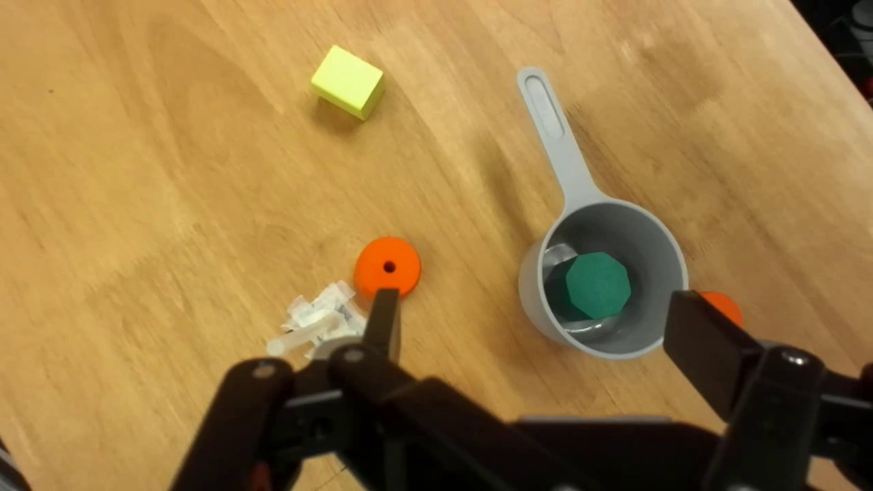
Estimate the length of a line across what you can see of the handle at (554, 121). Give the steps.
Actual span ≈ 8.5 cm
Edge pixels: (534, 67), (585, 205)
Span in pixels = √((585 − 534)² + (205 − 67)²) = 147 px
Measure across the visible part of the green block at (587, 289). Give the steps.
Actual span ≈ 3.7 cm
Edge pixels: (579, 255), (595, 319)
Span in pixels = √((595 − 579)² + (319 − 255)²) = 66 px
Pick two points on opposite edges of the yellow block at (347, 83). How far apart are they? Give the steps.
Actual span ≈ 3.0 cm
Edge pixels: (336, 104), (361, 60)
Span in pixels = √((361 − 336)² + (104 − 60)²) = 51 px
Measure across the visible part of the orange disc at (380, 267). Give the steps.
Actual span ≈ 3.8 cm
Edge pixels: (355, 270), (420, 264)
Span in pixels = √((420 − 355)² + (270 − 264)²) = 65 px
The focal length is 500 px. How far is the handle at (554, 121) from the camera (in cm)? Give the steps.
Depth = focal length × actual span / span in pixels = 500 × 8.5 / 147 = 28.9 cm
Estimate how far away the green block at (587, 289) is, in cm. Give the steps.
Depth = focal length × actual span / span in pixels = 500 × 3.7 / 66 = 28.0 cm
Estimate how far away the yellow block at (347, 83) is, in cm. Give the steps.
Depth = focal length × actual span / span in pixels = 500 × 3.0 / 51 = 29.4 cm
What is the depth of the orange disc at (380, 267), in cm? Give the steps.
Depth = focal length × actual span / span in pixels = 500 × 3.8 / 65 = 29.2 cm
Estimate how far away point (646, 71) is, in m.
0.359
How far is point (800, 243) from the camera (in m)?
0.354
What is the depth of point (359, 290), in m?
0.305
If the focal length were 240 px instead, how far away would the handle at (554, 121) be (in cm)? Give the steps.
Depth = focal length × actual span / span in pixels = 240 × 8.5 / 147 = 13.9 cm
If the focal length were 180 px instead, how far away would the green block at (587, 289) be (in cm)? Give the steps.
Depth = focal length × actual span / span in pixels = 180 × 3.7 / 66 = 10.1 cm
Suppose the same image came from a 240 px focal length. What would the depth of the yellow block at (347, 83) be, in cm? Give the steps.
Depth = focal length × actual span / span in pixels = 240 × 3.0 / 51 = 14.1 cm
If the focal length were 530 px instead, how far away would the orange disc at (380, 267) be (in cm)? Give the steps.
Depth = focal length × actual span / span in pixels = 530 × 3.8 / 65 = 31.0 cm
